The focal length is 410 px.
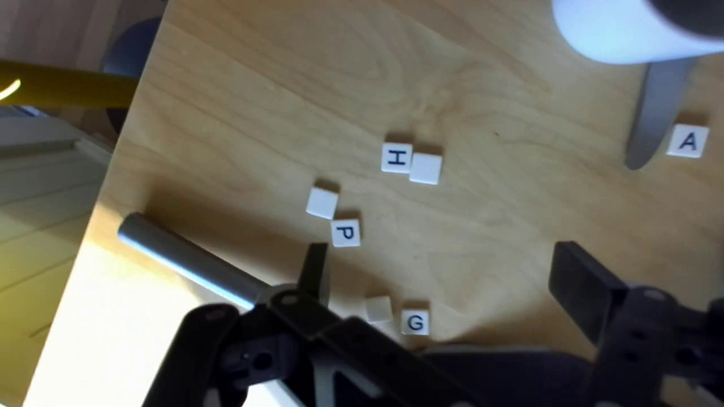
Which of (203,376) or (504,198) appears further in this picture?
(504,198)

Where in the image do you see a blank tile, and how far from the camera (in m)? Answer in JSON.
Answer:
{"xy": [379, 309], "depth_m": 0.293}

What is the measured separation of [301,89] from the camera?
0.263m

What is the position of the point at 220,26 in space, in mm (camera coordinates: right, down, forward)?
(-90, -112, 258)

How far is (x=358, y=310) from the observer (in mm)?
298

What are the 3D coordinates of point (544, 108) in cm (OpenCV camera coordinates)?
(10.9, -6.0, 25.1)

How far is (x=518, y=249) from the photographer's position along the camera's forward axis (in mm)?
275

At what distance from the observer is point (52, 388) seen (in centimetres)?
33.5

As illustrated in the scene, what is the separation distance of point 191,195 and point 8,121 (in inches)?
33.58

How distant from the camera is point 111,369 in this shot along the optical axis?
325 mm

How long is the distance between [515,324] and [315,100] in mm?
204

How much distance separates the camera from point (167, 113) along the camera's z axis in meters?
0.274

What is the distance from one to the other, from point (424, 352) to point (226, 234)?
0.529 ft

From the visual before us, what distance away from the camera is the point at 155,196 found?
0.289m

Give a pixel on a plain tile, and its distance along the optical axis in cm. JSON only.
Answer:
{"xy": [425, 168], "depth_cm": 26.6}

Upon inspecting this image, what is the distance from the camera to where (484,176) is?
0.266 metres

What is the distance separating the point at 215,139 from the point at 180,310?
0.131 m

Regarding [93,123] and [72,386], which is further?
[93,123]

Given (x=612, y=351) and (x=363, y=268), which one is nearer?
(x=612, y=351)

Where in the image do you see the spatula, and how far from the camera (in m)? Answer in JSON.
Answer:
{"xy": [192, 260], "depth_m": 0.273}

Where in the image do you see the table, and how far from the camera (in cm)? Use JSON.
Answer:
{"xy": [509, 186], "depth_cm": 26.6}
